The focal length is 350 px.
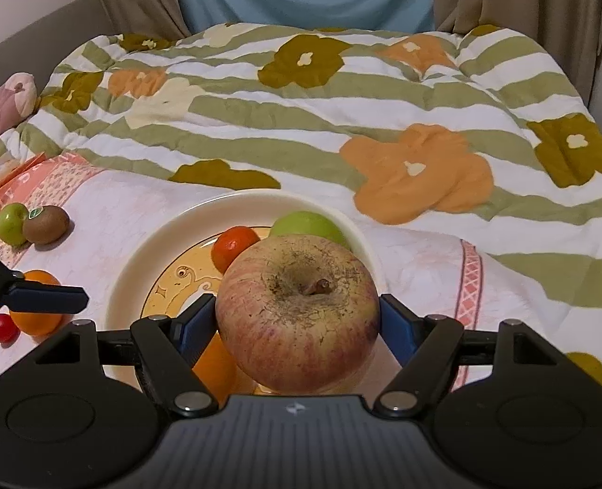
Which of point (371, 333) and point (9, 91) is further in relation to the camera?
point (9, 91)

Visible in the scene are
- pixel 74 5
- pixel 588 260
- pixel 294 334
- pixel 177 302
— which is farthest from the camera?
pixel 74 5

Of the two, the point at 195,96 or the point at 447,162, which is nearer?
the point at 447,162

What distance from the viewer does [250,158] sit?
65.7cm

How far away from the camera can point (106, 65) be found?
1.081m

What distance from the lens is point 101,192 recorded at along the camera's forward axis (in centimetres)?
37.1

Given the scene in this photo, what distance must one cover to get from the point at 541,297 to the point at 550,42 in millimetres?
1120

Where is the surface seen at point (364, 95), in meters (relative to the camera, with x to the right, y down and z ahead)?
(0.134, -0.309, 0.677)

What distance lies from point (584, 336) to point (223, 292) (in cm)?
44.7

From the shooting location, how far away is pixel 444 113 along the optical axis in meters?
0.620

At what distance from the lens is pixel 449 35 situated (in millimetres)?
904

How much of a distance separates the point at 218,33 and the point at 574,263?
4.185 feet

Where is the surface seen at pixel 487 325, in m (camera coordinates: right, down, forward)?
(0.126, 0.056, 0.209)

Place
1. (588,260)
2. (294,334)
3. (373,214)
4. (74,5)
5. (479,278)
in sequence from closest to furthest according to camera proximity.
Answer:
1. (294,334)
2. (479,278)
3. (588,260)
4. (373,214)
5. (74,5)

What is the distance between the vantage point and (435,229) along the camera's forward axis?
50.3cm

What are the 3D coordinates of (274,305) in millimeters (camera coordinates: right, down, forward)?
(-9, 20, 115)

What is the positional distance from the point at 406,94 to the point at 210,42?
0.827 meters

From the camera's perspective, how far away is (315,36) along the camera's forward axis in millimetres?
858

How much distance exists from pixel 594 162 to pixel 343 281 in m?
0.640

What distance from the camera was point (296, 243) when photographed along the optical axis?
0.135 m

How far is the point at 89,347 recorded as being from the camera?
71 mm

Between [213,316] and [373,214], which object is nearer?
[213,316]

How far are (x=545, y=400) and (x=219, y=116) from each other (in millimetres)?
823
